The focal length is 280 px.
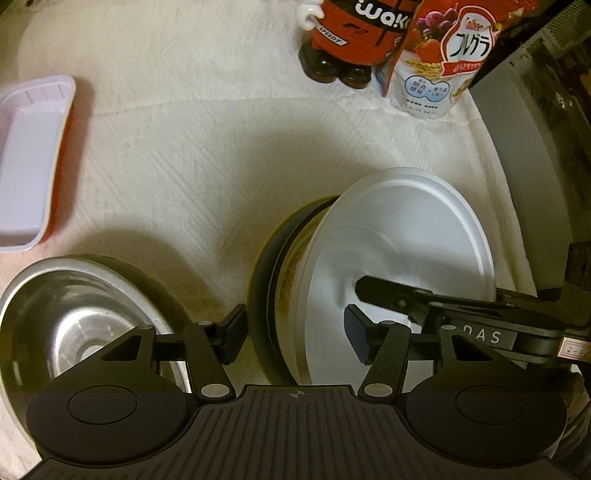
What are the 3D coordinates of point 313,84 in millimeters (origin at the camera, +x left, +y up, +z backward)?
(-18, 189, -282)

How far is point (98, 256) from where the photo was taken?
0.187 metres

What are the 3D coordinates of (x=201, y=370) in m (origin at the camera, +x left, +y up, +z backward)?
(0.027, -0.034, -0.069)

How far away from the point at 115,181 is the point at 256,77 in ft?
0.587

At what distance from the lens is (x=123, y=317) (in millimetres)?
176

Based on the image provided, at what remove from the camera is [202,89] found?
0.781 feet

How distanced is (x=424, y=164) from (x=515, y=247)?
171 mm

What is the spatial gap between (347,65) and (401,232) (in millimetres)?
237

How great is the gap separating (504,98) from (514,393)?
426 millimetres

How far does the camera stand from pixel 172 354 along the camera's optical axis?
0.087 m

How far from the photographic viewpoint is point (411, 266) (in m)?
0.179

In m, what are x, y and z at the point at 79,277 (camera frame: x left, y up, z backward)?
(0.139, -0.018, -0.137)

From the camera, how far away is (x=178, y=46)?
0.705ft

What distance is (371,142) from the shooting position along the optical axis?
0.287m

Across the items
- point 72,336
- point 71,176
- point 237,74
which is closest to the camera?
point 72,336

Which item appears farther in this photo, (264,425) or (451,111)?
(451,111)

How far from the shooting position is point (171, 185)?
0.217 metres

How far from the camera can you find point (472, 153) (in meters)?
0.336

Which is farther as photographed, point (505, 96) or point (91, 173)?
point (505, 96)

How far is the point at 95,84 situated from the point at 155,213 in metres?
0.170

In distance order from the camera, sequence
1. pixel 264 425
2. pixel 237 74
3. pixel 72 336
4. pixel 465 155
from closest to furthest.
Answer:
pixel 264 425
pixel 72 336
pixel 237 74
pixel 465 155

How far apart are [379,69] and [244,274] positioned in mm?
290

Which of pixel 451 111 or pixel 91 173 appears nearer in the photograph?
pixel 91 173
